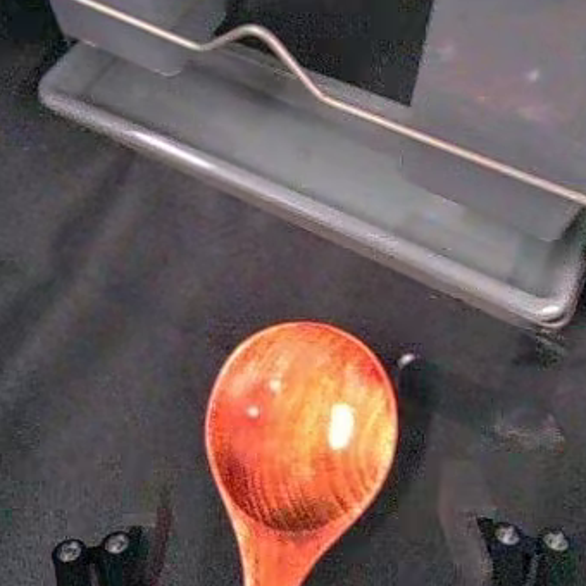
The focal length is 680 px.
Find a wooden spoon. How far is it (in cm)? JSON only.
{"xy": [299, 426], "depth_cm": 22.2}
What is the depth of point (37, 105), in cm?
32.4
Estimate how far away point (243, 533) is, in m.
0.209
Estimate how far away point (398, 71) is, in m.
0.336
